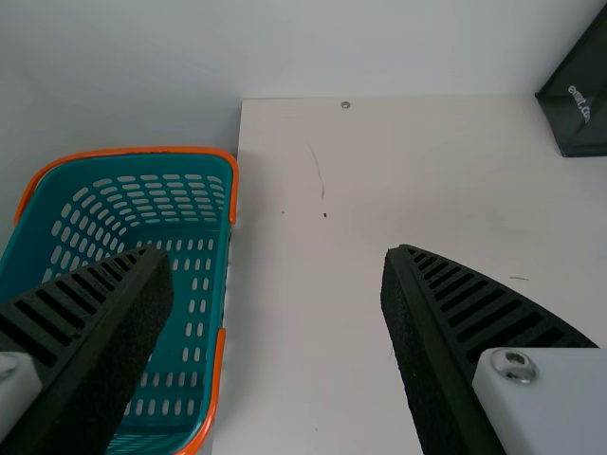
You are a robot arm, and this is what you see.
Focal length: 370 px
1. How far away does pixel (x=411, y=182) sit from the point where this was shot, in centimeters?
about 52.0 cm
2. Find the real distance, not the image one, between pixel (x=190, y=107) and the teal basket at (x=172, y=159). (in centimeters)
about 16.8 cm
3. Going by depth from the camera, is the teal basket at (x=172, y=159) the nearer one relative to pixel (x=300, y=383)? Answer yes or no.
no
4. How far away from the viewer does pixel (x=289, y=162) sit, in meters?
about 0.540 m
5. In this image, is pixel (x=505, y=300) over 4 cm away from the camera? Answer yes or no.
yes
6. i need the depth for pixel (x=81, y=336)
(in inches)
about 3.1 in
